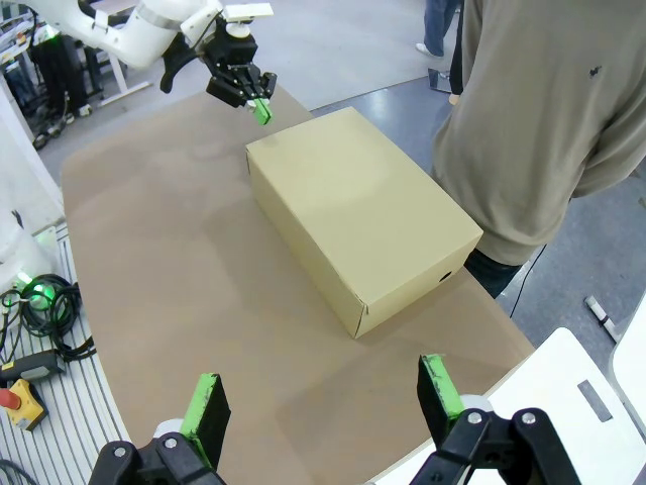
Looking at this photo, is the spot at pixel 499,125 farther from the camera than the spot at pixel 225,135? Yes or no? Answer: no
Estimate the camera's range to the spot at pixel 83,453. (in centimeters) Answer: 50.8
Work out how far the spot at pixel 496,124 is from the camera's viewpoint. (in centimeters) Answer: 46.5
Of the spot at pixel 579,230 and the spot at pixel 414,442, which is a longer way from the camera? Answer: spot at pixel 579,230
